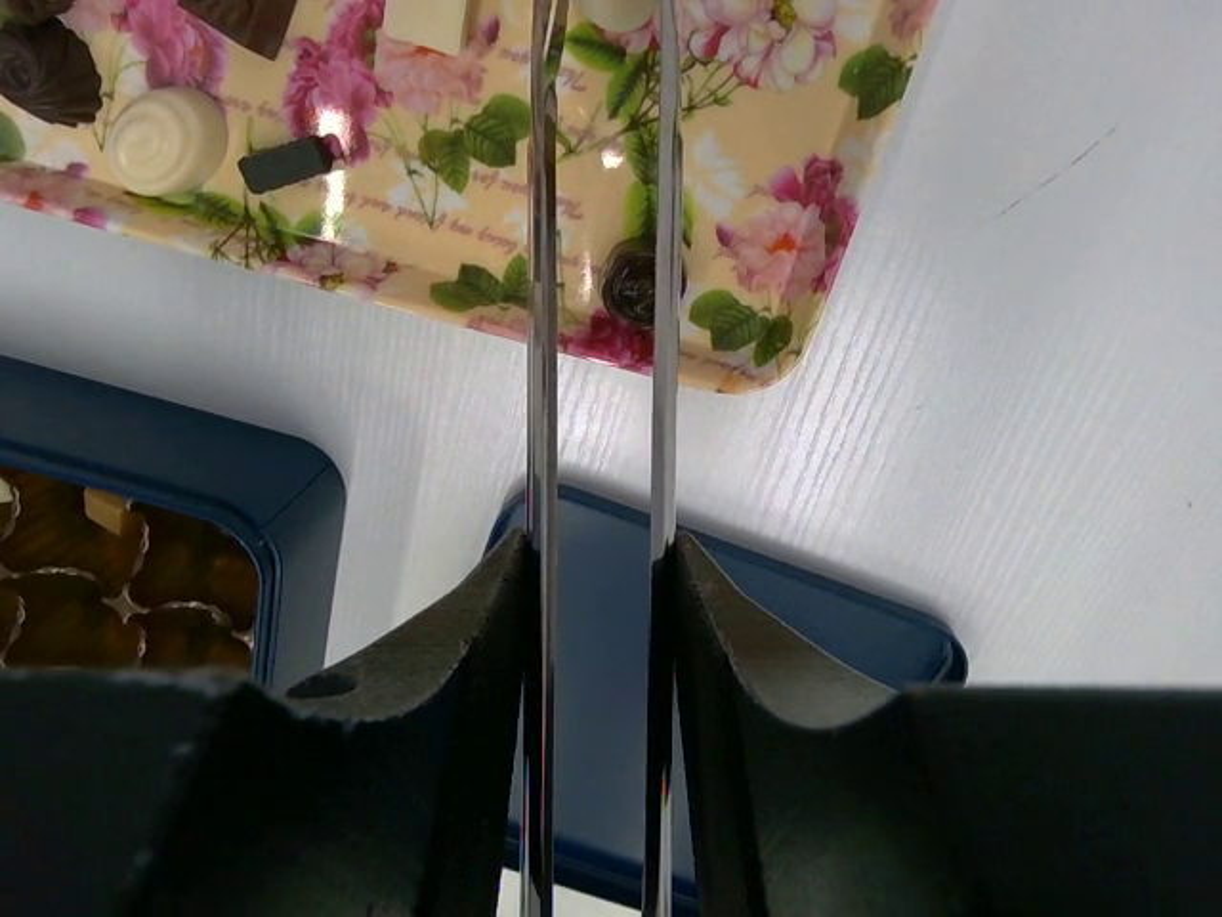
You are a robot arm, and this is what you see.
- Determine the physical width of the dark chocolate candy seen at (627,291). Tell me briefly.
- The estimated width of the dark chocolate candy seen at (627,291) is 1.6 cm.
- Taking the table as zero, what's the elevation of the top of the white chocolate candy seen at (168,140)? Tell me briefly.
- The top of the white chocolate candy seen at (168,140) is 1.5 cm above the table.
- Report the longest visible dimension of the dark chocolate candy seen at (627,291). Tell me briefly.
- The longest visible dimension of the dark chocolate candy seen at (627,291) is 2.5 cm.
